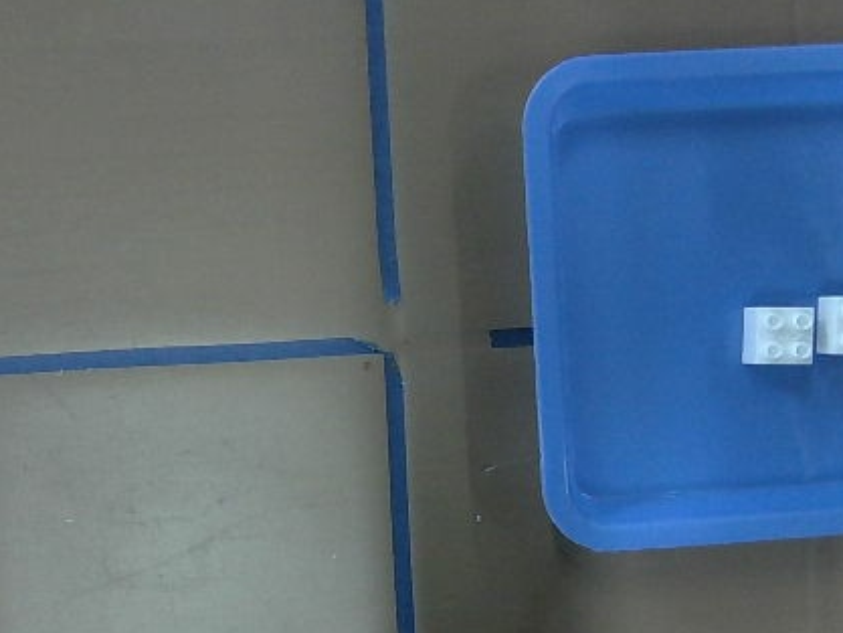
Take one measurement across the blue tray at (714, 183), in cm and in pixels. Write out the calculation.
Physical span ≈ 26.1 cm
Opposite edges: (775, 50), (797, 535)
Span in pixels = sqrt((797 - 775)^2 + (535 - 50)^2) = 485 px
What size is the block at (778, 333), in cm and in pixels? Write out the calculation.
Physical span ≈ 3.1 cm
Opposite edges: (778, 308), (778, 365)
Span in pixels = 365 - 308 = 57 px
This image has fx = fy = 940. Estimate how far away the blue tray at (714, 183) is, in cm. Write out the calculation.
Depth = focal length * physical span / span in pixels = 940 * 26.1 / 485 = 50.6 cm
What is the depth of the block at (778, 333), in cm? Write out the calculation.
Depth = focal length * physical span / span in pixels = 940 * 3.1 / 57 = 51.1 cm
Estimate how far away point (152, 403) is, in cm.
52.6
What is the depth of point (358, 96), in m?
0.522
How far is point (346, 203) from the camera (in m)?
0.525
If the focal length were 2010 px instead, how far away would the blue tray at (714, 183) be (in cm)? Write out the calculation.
Depth = focal length * physical span / span in pixels = 2010 * 26.1 / 485 = 108.2 cm
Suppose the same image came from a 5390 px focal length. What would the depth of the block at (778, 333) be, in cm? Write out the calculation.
Depth = focal length * physical span / span in pixels = 5390 * 3.1 / 57 = 293.1 cm
